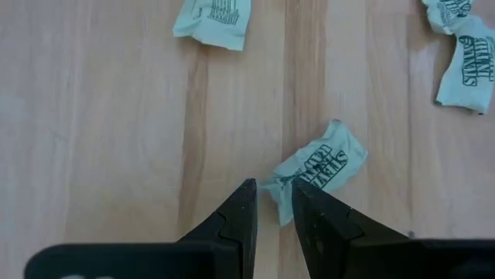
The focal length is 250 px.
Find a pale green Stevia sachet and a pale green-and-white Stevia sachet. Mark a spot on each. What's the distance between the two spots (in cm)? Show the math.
Pale green Stevia sachet: pixel (212, 19), depth ≈ 11.7 cm
Pale green-and-white Stevia sachet: pixel (466, 85), depth ≈ 13.6 cm
Offset across the image ≈ 13.9 cm
Depth offset = 13.6 - 11.7 = 1.9 cm
Straight-line distance = sqrt(offset across the image^2 + depth offset^2) = sqrt(13.9^2 + 1.9^2) = 14.0 cm
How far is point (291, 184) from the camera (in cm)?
11.2
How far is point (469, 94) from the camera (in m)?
0.135
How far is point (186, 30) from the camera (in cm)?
11.4
